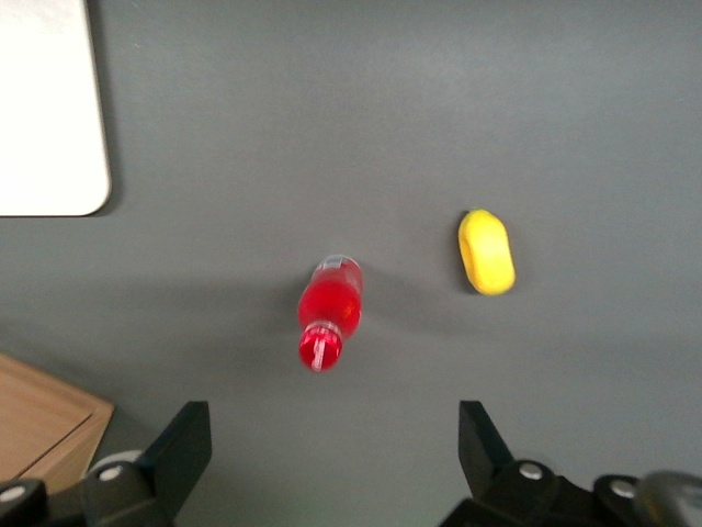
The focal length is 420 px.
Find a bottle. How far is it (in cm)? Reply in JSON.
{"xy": [330, 302], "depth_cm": 31.8}
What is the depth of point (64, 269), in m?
0.449
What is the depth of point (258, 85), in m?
0.410
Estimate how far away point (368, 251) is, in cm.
44.4
